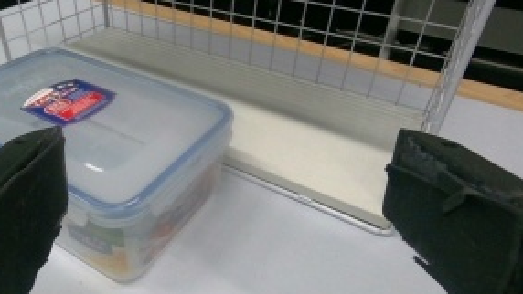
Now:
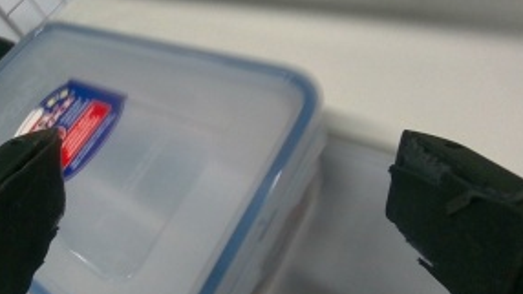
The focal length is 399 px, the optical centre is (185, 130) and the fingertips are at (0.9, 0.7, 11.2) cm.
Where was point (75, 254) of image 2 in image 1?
[73, 160]
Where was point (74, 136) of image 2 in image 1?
[78, 105]
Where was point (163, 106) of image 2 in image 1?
[140, 103]
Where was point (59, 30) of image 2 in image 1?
[65, 54]
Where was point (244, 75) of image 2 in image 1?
[190, 99]
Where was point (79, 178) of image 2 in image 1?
[81, 125]
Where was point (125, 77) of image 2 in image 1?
[115, 85]
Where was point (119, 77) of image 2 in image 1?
[111, 85]
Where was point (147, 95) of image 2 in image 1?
[129, 96]
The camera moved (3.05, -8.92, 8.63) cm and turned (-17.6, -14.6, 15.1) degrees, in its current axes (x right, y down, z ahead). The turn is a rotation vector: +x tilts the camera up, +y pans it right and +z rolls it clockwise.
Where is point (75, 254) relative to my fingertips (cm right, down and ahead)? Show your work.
Match in image 1: (73, 160)
Lens distortion: small
With the camera's turn undone = (73, 160) rotated by (17.6, 14.6, -15.1) degrees = (171, 52)
Parallax in y = 52 - 254 = -202 px
Pixels from centre = 52 - 130 = -78 px
Depth = (focal length * move down - pixels from centre * move ahead) / parallax = (399 * (-8.92) - (-78) * 8.63) / (-202) = (-3559.08 - (-673.14)) / (-202) = -2885.94 / (-202) = 14.3 cm
Right of the camera = (x - centre x) * depth / focal length = (75 - 185) * 14.3 / 399 = -3.9 cm
Down from the camera = (y - centre y) * depth / focal length = (254 - 130) * 14.3 / 399 = 4.4 cm
Offset = (right, down, depth) - fingertips = (-3.9, 4.4, 14.3) - (0.9, 0.7, 11.2) = (-4.8, 3.7, 3.1) cm
Would closing now pinch that exact spot? no
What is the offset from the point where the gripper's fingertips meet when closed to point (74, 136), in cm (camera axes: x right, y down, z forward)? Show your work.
Match in image 1: (78, 105)
Lens distortion: small
With the camera's turn undone = (78, 105) rotated by (17.6, 14.6, -15.1) degrees = (159, -3)
Parallax in y = -3 - 136 = -139 px
Pixels from centre = -3 - 130 = -133 px
Depth = (focal length * move down - pixels from centre * move ahead) / parallax = (399 * (-8.92) - (-133) * 8.63) / (-139) = (-3559.08 - (-1147.79)) / (-139) = -2411.29 / (-139) = 17.3 cm
Right of the camera = (x - centre x) * depth / focal length = (74 - 185) * 17.3 / 399 = -4.8 cm
Down from the camera = (y - centre y) * depth / focal length = (136 - 130) * 17.3 / 399 = 0.3 cm
Offset = (right, down, depth) - fingertips = (-4.8, 0.3, 17.3) - (0.9, 0.7, 11.2) = (-5.7, -0.4, 6.1) cm
Would closing now pinch that exact spot? no
